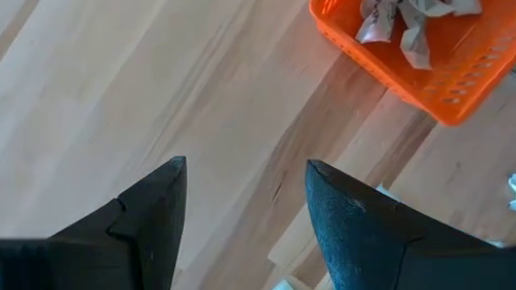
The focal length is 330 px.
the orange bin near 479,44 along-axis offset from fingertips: 13 centimeters
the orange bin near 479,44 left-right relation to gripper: right
